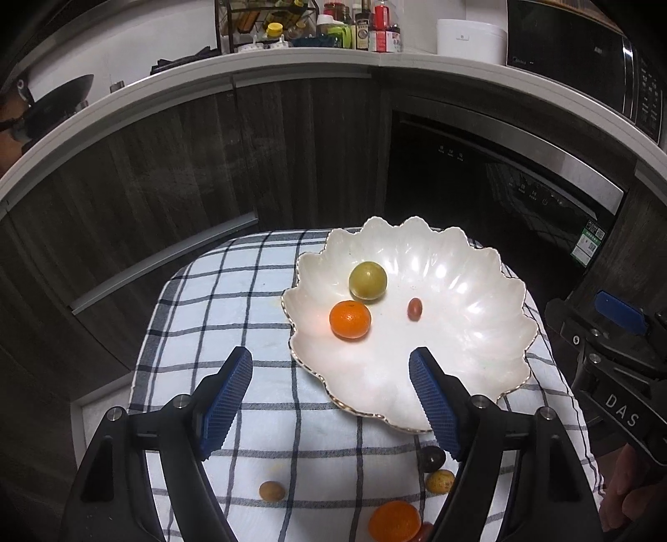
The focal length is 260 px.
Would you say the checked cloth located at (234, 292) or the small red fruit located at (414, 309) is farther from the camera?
the checked cloth
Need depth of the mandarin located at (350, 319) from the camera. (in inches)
10.7 in
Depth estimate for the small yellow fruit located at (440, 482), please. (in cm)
16.2 cm
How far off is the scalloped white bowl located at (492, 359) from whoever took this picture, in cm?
24.3 cm
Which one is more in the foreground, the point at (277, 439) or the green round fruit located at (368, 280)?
the point at (277, 439)
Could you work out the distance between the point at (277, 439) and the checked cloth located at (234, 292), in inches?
8.4 in
